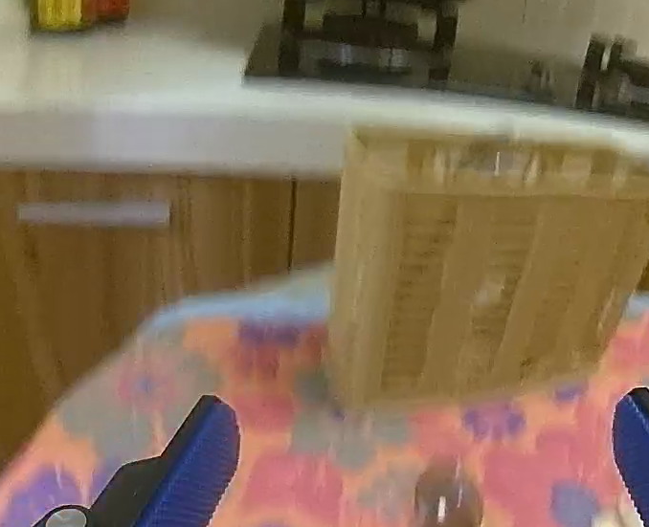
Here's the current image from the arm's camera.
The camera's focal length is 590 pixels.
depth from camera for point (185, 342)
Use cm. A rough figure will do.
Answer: 36
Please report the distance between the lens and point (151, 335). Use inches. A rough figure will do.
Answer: 14
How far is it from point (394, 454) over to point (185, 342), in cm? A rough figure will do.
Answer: 15
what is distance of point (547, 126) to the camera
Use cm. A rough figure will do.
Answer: 50
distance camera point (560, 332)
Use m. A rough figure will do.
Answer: 0.33
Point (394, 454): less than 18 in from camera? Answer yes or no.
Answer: Yes
